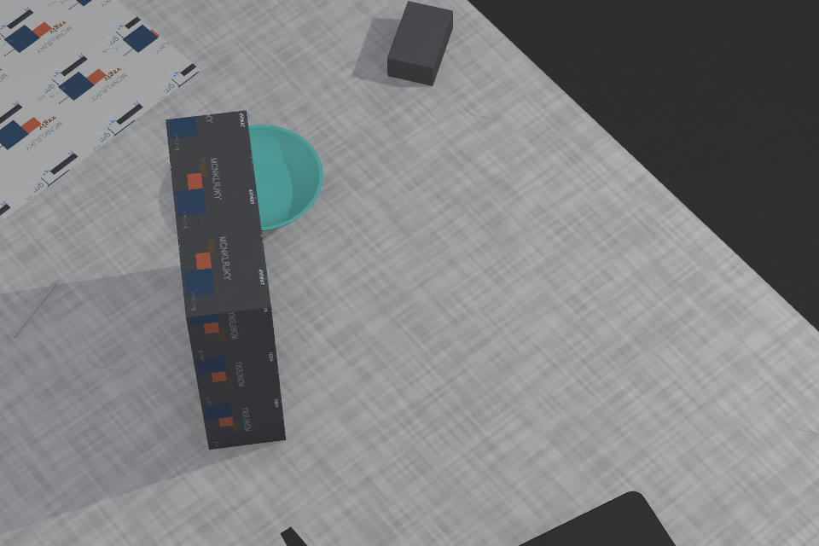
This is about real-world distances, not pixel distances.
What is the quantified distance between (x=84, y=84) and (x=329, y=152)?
0.706 ft

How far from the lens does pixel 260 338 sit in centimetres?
153.4

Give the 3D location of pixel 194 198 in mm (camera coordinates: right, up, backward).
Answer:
(-149, 52, -1549)

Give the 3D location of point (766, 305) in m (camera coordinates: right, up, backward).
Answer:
(0.276, -0.025, -1.724)

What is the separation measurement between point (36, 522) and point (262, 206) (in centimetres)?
31.5

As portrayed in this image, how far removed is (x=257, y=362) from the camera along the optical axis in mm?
1561

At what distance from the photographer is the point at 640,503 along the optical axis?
5.318 ft

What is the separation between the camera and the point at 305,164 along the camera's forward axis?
5.853 ft

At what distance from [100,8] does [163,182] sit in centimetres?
18.9

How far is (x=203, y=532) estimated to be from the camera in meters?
1.62

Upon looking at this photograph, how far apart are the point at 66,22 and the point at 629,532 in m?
0.66

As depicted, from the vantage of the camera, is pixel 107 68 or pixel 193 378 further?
pixel 107 68

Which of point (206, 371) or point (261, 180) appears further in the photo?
point (261, 180)

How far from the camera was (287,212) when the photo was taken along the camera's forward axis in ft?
5.80

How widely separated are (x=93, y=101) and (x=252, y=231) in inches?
13.90

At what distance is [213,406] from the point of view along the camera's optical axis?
1605 mm

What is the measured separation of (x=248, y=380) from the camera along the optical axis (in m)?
1.58

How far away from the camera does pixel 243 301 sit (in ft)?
4.93

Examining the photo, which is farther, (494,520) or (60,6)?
(60,6)

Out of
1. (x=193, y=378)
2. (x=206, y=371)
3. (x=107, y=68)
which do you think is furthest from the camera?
(x=107, y=68)

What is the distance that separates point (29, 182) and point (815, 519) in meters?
0.67

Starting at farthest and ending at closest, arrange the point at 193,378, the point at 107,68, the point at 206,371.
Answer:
the point at 107,68, the point at 193,378, the point at 206,371

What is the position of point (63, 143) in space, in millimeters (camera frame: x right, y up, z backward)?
(-280, 105, -1810)
